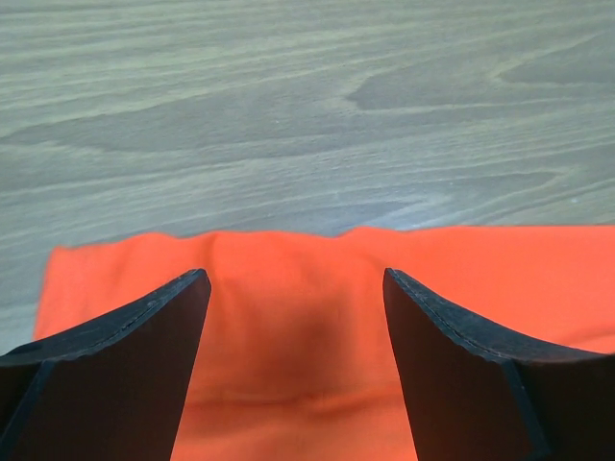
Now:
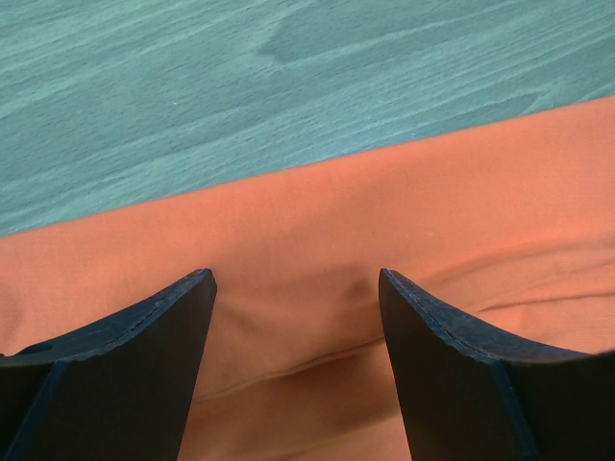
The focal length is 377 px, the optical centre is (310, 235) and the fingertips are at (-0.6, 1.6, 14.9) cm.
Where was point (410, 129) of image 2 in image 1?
[450, 178]
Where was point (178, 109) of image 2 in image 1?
[278, 127]
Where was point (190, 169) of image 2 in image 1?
[279, 172]
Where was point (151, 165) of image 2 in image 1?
[250, 163]
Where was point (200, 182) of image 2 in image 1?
[284, 183]
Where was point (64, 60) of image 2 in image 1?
[206, 75]
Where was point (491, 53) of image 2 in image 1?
[523, 135]
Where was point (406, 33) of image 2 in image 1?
[460, 106]
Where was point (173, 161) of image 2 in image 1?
[267, 163]
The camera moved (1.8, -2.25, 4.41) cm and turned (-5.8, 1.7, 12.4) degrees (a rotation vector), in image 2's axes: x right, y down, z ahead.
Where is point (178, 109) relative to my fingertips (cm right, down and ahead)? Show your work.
Same point in image 1: (278, 127)
Lens distortion: small
Without the rotation = (278, 127) rotated by (5.8, -1.7, -12.4) degrees = (238, 95)
Disparity in x = 238 − 178 = 60 px
Pixels from centre = 238 − 310 = -72 px
Depth = (focal length × move right − pixels from centre × move ahead) ÷ disparity = (377 × 1.8 − (-72) × 4.41) ÷ 60 = (678.6 − (-317.52)) ÷ 60 = 996.12 ÷ 60 = 16.6 cm
Right of the camera = (x − centre x) × depth ÷ focal length = (178 − 310) × 16.6 ÷ 377 = -5.8 cm
Down from the camera = (y − centre y) × depth ÷ focal length = (109 − 235) × 16.6 ÷ 377 = -5.5 cm
Offset = (right, down, depth) − fingertips = (-5.8, -5.5, 16.6) − (-0.6, 1.6, 14.9) = (-5.2, -7.1, 1.7) cm
Between the fingers? no
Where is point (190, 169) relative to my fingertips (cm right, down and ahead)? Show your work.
Same point in image 1: (279, 172)
Lens distortion: small
Without the rotation = (279, 172) rotated by (5.8, -1.7, -12.4) degrees = (250, 142)
Disparity in x = 250 − 190 = 60 px
Pixels from centre = 250 − 310 = -60 px
Depth = (focal length × move right − pixels from centre × move ahead) ÷ disparity = (377 × 1.8 − (-60) × 4.41) ÷ 60 = (678.6 − (-264.6)) ÷ 60 = 943.2 ÷ 60 = 15.7 cm
Right of the camera = (x − centre x) × depth ÷ focal length = (190 − 310) × 15.7 ÷ 377 = -5.0 cm
Down from the camera = (y − centre y) × depth ÷ focal length = (169 − 235) × 15.7 ÷ 377 = -2.7 cm
Offset = (right, down, depth) − fingertips = (-5.0, -2.7, 15.7) − (-0.6, 1.6, 14.9) = (-4.4, -4.3, 0.8) cm
Between the fingers? no
